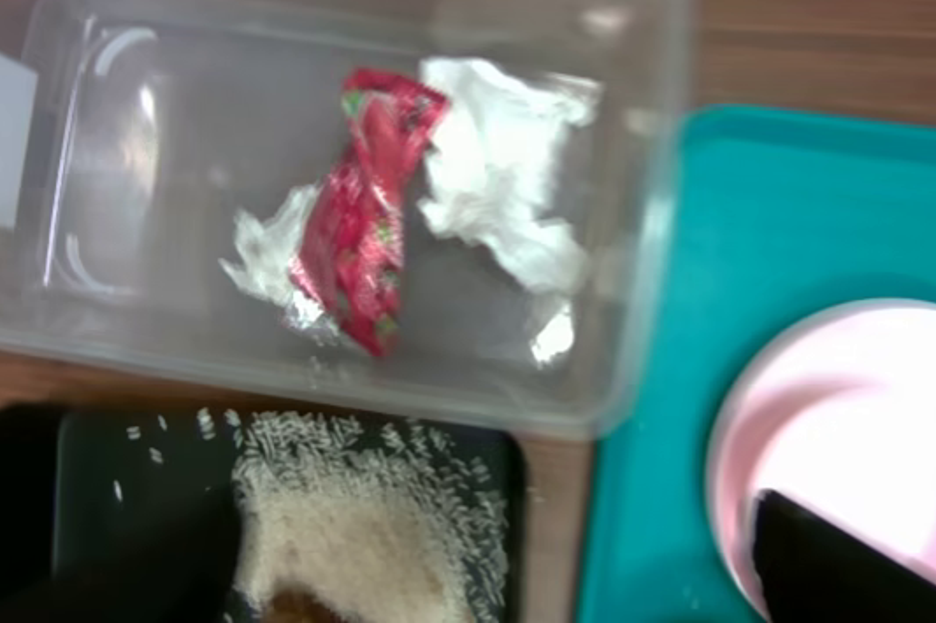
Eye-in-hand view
Q: How far is the pink bowl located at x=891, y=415 beyond where the jaws currently end, along the gripper axis?
A: about 16.6 centimeters
Q: Where's the pink bowl relative to the claw, left or right?
A: right
